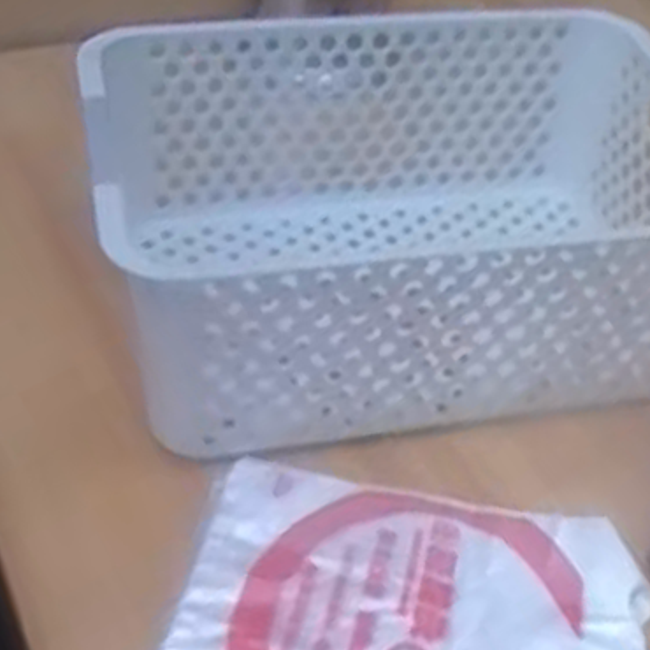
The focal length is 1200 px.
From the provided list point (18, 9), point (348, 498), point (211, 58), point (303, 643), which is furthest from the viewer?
point (18, 9)

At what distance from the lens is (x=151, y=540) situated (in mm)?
523

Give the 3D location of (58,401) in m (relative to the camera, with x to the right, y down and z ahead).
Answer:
(-0.125, 0.035, 0.580)

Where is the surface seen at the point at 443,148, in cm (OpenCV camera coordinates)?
(6.8, -10.1, 67.6)

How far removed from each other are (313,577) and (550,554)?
10.0 cm

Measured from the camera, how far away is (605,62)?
65.6cm

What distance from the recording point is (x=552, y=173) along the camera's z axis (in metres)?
0.690

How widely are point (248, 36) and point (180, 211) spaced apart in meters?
0.108

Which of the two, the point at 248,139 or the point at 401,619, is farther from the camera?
the point at 248,139

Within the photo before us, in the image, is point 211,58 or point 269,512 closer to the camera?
point 269,512

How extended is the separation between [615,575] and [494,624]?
58 mm

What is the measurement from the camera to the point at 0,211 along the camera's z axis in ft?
2.587

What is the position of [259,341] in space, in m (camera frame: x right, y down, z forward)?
(-0.033, 0.008, 0.618)

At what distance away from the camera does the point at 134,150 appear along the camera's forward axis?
0.629 meters

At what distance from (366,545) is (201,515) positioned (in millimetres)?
71

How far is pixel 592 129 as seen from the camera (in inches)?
26.32

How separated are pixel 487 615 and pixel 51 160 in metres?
0.459

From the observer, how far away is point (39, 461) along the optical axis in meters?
0.553

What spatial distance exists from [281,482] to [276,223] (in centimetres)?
18.8

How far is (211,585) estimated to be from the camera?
0.488 meters

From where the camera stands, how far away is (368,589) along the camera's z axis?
0.493 metres

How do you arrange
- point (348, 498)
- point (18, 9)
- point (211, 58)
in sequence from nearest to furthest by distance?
point (348, 498), point (211, 58), point (18, 9)

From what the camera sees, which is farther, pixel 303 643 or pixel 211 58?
pixel 211 58
